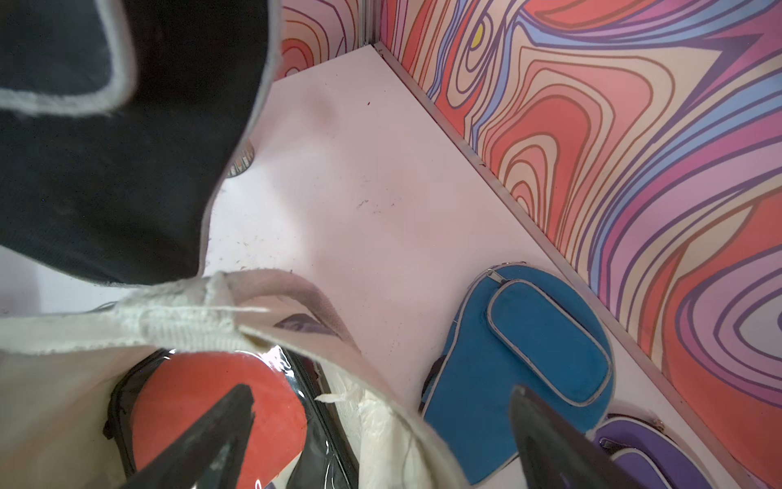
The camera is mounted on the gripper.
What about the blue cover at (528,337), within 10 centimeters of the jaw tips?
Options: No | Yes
No
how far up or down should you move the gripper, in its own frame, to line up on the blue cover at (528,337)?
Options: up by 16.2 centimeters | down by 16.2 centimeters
down by 16.2 centimeters
